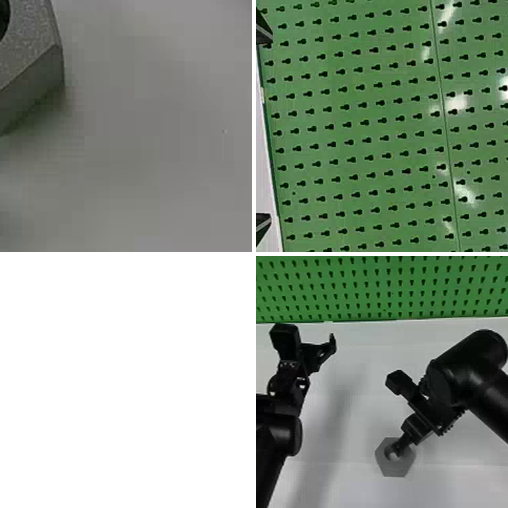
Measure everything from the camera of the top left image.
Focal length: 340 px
From this vantage point, how far off is the hex nut at (27, 30) (m)? Round it. Answer in a sentence.
=> That's 0.15 meters.
Would you say point (182, 187) sits under 0.29 meters away from the camera? Reply YES or NO.
=> YES
Depth-wise, point (55, 97) or point (2, 97): which comes first? Tell me briefly.
=> Point (2, 97), by the look of it.
What is the direct line distance between the hex nut at (27, 30) and point (213, 69) (m)? Round it. Answer in a sentence.
=> That's roughly 0.12 meters.
In this picture, how far from the camera is point (138, 227) (m)? Round it. Answer in a sentence.
=> It's 0.19 meters away.
what depth is point (213, 69) at
[m] Round it. Answer in a sentence.
=> Its depth is about 0.22 meters.
What depth does the camera see point (157, 171) at (m)? Round it. Tell me briefly.
=> 0.20 meters or so.
Report the depth value at point (143, 39). [m] Round it. Tell me briefly.
=> Roughly 0.21 meters from the viewpoint.
